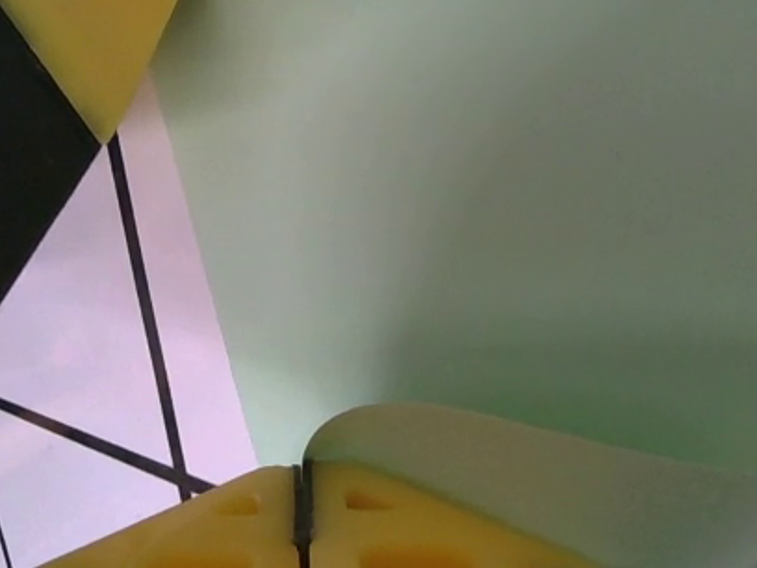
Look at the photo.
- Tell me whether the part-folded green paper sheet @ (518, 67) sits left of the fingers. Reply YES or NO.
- NO
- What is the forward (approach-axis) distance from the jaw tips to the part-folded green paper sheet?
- Roughly 0.01 m.
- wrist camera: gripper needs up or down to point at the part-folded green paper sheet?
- Go up.
